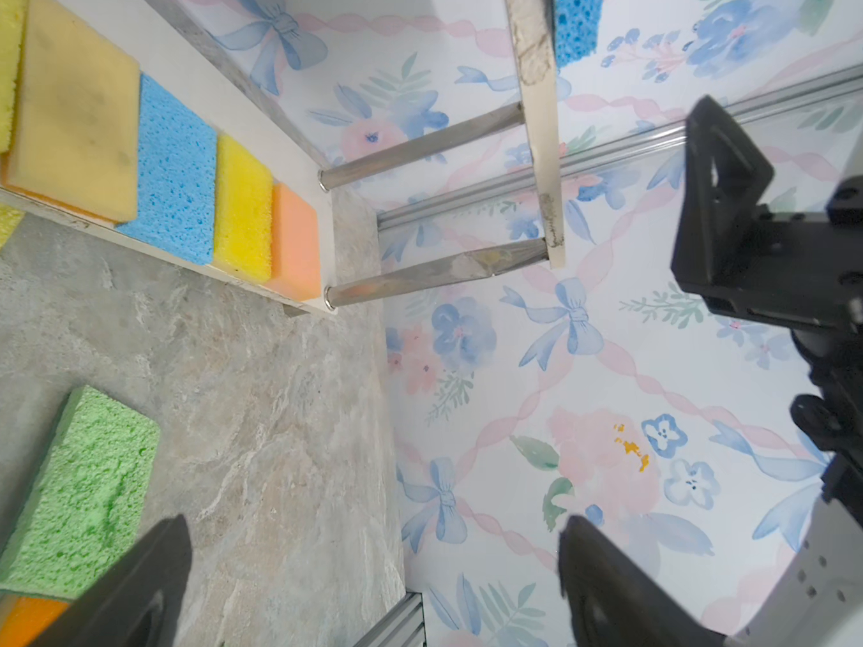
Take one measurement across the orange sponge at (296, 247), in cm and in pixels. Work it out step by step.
Actual span ≈ 10.4 cm
Edges: (292, 298), (300, 198)
Apparent span = √((300 - 292)² + (298 - 198)²) = 100 px
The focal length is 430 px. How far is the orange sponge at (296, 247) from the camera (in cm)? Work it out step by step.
Depth = focal length × actual span / apparent span = 430 × 10.4 / 100 = 44.7 cm
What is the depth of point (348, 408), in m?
0.69
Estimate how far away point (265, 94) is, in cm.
65.3
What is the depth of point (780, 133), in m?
0.74
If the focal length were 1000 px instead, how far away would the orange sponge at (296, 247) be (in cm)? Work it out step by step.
Depth = focal length × actual span / apparent span = 1000 × 10.4 / 100 = 104.0 cm
